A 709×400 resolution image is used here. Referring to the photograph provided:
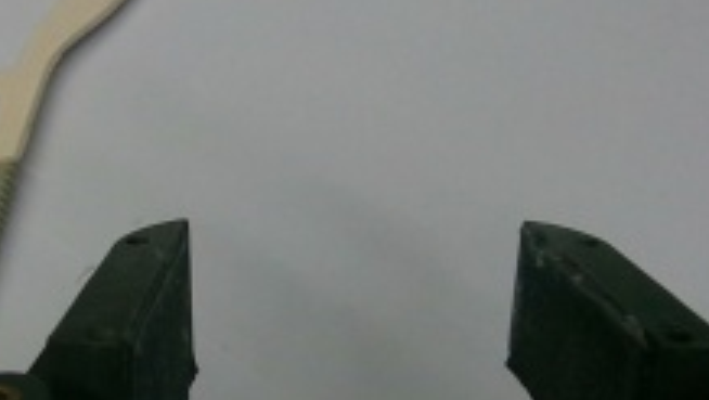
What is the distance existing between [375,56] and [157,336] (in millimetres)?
153

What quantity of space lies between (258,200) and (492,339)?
0.235 ft

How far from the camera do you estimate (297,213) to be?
19.1 cm

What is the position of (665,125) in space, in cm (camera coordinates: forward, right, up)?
(21.5, 9.0, 2.2)

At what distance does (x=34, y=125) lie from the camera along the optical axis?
0.19 metres

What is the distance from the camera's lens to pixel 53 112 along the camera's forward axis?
0.646 feet

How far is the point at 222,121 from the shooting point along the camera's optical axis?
0.661ft

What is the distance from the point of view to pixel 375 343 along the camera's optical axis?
7.00 inches

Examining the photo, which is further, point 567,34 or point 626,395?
point 567,34

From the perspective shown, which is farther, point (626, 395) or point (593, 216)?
point (593, 216)

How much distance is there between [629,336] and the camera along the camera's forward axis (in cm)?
7.4

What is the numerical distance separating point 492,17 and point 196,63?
9.3cm

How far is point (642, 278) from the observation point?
0.286 feet

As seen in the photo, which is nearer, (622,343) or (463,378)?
(622,343)

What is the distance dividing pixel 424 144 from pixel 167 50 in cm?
8.2

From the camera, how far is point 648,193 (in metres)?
0.20

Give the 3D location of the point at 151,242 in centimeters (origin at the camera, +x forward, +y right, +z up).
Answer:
(9.4, -2.8, -0.6)

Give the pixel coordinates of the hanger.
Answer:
(11, 112)
